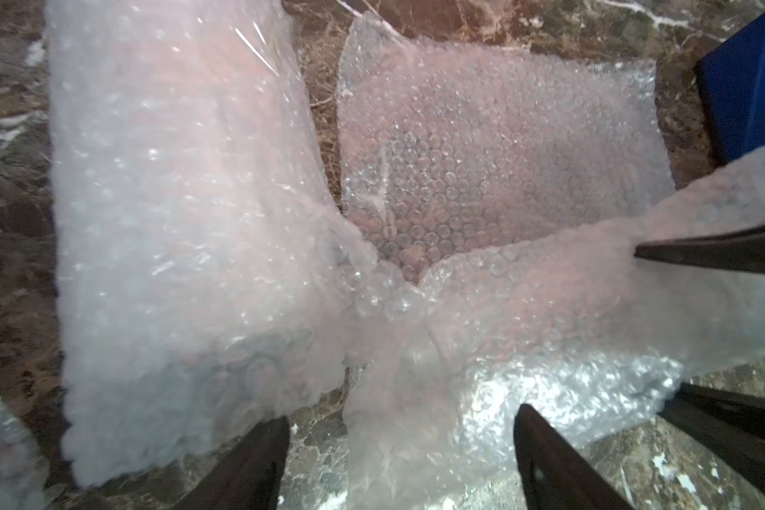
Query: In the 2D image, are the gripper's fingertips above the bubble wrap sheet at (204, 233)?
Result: No.
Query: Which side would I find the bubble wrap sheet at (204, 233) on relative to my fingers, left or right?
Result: That's left.
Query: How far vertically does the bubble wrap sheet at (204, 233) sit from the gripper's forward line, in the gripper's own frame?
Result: 0.05 metres up in the wrist view.
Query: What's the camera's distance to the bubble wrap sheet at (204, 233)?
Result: About 0.09 metres from the camera.
